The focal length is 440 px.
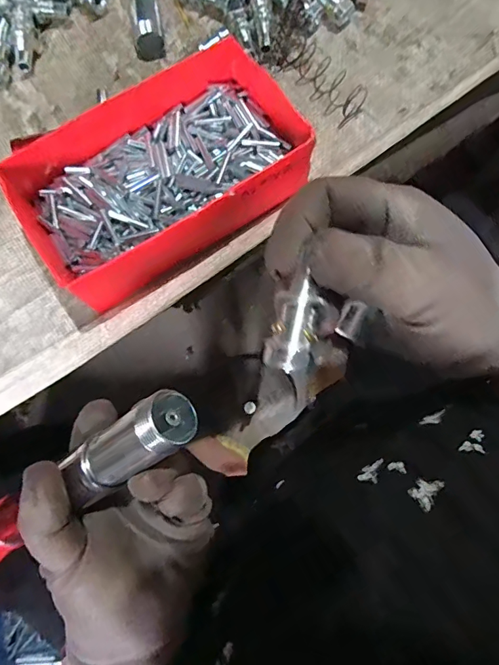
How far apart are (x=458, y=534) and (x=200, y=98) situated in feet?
1.066

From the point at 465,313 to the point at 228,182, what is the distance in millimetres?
198

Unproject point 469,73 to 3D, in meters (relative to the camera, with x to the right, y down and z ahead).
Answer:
(0.173, -0.203, 0.335)

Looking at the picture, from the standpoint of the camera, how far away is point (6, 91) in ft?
1.180

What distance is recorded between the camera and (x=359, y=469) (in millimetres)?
270

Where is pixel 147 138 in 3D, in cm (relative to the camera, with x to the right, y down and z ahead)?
(-7.6, -14.4, 32.0)

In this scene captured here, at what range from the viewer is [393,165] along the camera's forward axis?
1.139ft

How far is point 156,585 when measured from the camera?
0.816ft

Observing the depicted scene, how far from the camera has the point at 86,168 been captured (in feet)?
1.031

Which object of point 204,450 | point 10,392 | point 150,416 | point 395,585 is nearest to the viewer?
point 150,416

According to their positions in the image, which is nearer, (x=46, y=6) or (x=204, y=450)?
(x=46, y=6)

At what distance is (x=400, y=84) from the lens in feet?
1.150

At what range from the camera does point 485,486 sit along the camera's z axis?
21.7 centimetres

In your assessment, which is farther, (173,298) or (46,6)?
(46,6)

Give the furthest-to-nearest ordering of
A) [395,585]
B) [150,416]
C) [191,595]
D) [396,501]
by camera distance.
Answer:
[191,595] → [396,501] → [395,585] → [150,416]

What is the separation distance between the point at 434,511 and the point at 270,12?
1.269 ft

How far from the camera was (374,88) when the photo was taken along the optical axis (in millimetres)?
351

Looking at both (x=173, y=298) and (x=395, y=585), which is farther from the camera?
(x=173, y=298)

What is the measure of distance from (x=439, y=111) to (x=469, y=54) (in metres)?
0.056

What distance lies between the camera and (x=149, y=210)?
312mm

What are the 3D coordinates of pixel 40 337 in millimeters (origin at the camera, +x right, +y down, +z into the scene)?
(-150, 3, 318)

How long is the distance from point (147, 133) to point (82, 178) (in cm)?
5.8
